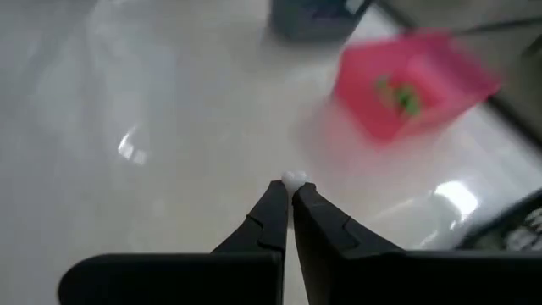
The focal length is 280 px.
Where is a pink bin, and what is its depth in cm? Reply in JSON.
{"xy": [411, 80], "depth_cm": 42.8}
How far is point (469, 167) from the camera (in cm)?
35.2
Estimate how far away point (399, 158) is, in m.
0.34
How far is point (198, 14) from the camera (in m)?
0.45
